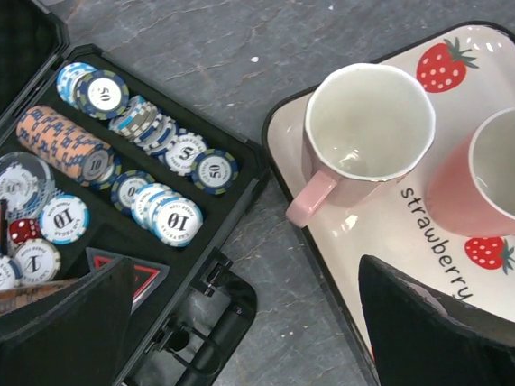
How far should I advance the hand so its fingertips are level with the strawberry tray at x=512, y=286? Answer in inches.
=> 3.3
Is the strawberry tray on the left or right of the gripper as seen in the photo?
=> right
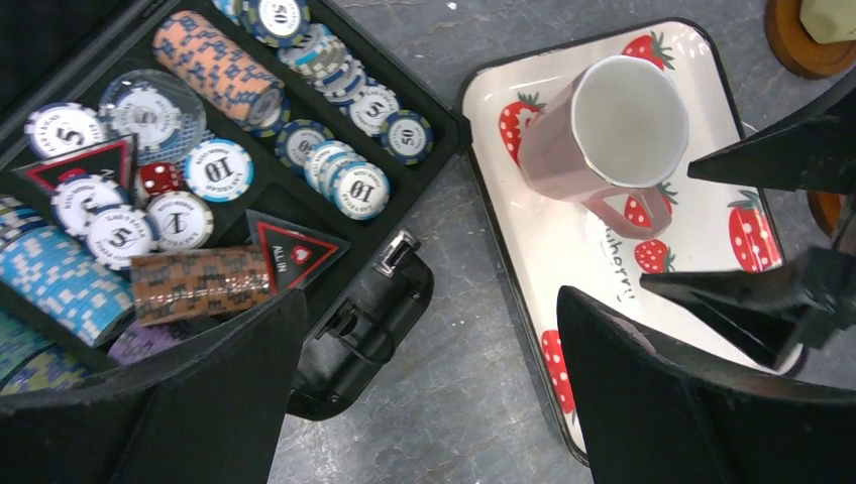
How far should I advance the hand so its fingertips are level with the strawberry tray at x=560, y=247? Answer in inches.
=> 6.1
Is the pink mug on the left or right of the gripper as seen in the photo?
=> right
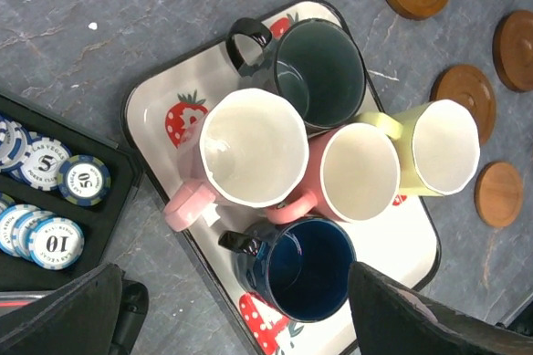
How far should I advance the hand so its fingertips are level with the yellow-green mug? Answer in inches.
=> 8.6
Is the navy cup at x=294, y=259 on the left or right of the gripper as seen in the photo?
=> right
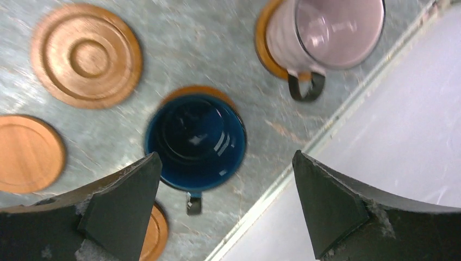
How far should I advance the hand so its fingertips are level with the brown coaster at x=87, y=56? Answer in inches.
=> 5.5
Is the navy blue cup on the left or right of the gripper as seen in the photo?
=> left
